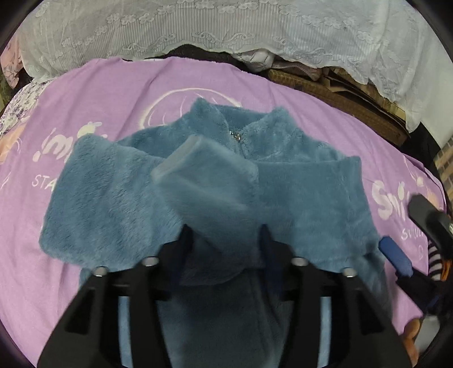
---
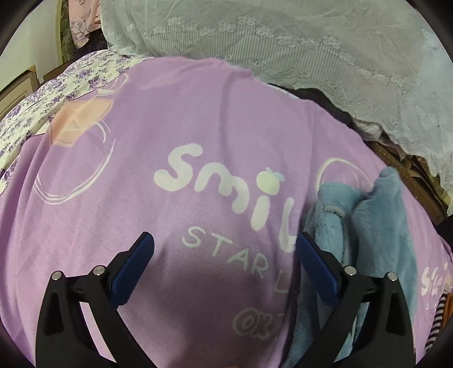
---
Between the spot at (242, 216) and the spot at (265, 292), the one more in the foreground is the spot at (265, 292).
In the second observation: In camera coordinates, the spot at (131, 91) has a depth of 284 mm.
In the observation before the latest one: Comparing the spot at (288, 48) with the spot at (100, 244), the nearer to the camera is the spot at (100, 244).
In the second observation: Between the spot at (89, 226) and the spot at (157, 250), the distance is 77 mm.
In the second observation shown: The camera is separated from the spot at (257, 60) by 387 mm.
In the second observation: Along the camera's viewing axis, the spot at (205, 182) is 186 mm out.
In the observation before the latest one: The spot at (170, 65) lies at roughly 314 mm from the camera.
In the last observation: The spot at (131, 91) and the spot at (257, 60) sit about 342 mm from each other.
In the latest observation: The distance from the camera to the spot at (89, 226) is 130 mm.
